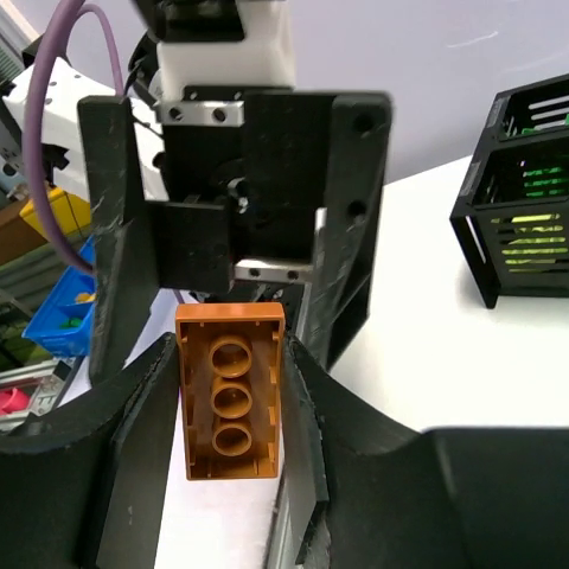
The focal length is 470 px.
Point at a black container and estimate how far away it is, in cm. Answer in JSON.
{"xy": [526, 216], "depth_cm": 37.1}
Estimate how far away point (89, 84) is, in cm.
38.9
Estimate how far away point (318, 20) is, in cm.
60.4
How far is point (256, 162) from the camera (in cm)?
20.3
